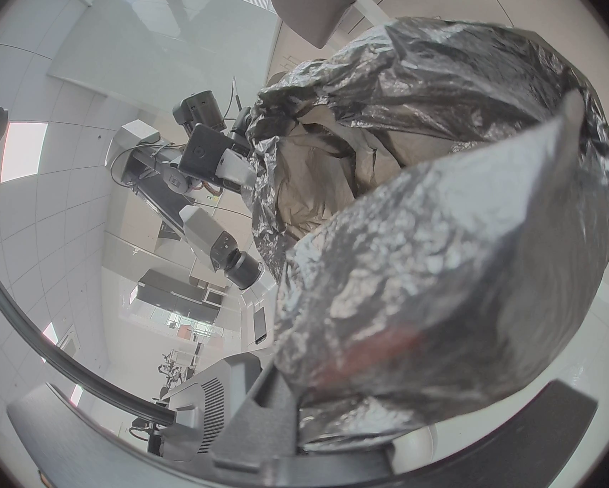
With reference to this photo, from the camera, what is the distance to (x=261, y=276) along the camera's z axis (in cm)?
43.1

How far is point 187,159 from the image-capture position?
0.149m

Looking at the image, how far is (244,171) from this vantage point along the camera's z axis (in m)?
0.136

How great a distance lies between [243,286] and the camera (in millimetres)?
431

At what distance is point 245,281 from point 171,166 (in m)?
0.294

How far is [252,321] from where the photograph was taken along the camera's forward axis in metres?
0.372

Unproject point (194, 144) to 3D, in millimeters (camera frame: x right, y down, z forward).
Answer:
(-105, -95, 146)

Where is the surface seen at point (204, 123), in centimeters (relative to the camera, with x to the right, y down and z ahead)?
(-12.6, -15.2, 18.7)

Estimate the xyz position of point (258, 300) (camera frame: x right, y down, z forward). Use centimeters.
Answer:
(-10.6, 13.2, 40.9)

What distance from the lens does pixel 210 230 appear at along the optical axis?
386 mm

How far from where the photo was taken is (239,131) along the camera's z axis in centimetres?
17.3

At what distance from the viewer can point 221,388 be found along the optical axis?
0.186 m

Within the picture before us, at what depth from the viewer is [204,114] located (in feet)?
0.593
